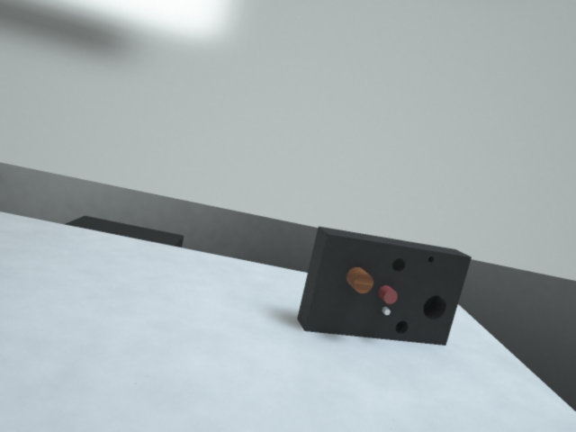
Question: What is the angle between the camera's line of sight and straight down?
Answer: ~81°

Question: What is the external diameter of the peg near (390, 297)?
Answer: ~0.6 inches

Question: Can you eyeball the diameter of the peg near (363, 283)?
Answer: ~0.8 inches

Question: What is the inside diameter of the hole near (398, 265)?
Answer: ~0.6 inches

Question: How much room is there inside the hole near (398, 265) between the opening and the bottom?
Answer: ~0.3 inches

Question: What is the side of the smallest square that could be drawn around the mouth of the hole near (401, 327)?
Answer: ~0.6 inches

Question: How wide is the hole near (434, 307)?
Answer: ~1.0 inches

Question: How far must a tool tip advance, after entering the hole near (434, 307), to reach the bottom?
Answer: ~1.0 inches

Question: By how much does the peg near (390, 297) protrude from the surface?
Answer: ~0.5 inches

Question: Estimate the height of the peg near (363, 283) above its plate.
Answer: ~0.8 inches

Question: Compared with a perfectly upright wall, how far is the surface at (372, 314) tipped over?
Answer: ~0°

